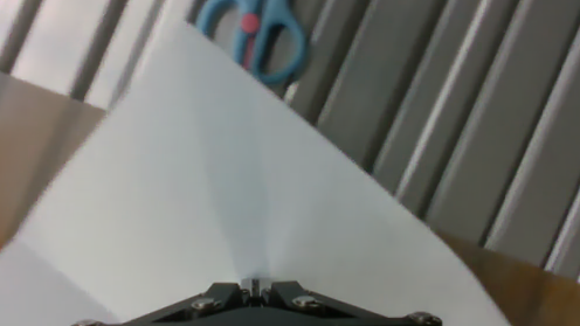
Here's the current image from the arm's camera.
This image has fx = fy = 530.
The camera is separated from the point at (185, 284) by 277 millimetres.
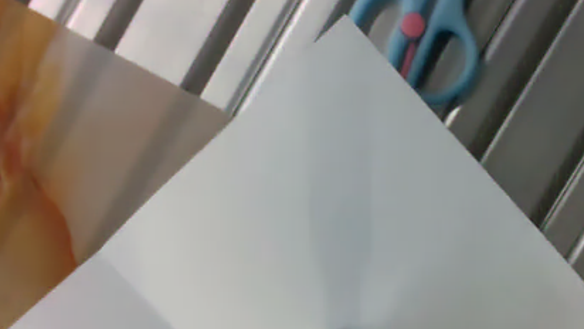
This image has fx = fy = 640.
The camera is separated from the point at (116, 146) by 283 millimetres.
